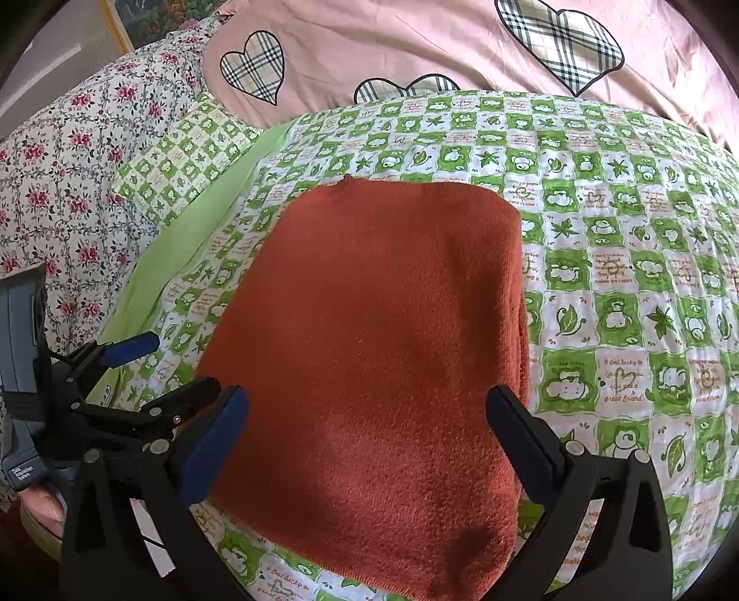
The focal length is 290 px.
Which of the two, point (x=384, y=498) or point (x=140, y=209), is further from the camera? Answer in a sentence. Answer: The farther one is point (x=140, y=209).
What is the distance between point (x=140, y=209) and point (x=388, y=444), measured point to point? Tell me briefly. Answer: Looks like 70.5 cm.
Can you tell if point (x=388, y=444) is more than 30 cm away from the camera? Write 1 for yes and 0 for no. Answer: 0
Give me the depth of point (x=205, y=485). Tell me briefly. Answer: Roughly 6.0 cm.
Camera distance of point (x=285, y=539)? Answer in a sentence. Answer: It's about 11.5 cm away.
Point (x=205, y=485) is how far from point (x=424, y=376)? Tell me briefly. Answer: Somewhere around 11.3 cm.
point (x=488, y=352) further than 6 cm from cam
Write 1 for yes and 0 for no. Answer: 1
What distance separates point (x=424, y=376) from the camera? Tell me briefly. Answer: About 14.2 cm from the camera.
